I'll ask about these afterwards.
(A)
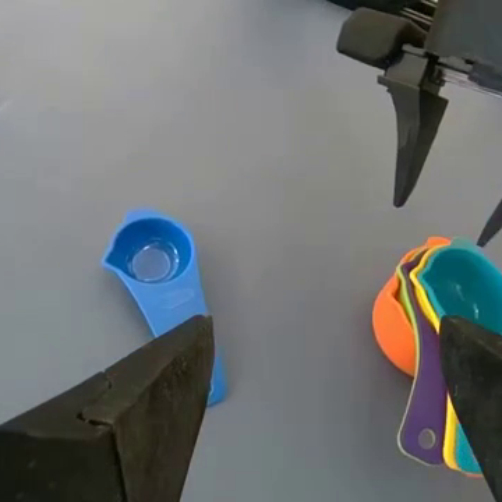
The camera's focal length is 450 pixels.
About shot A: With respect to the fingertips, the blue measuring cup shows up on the left side of the frame.
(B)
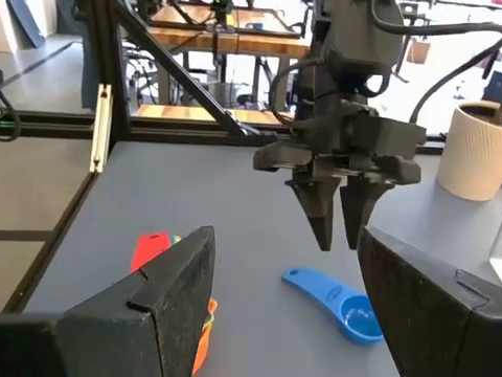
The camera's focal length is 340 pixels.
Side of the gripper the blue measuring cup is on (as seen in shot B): right
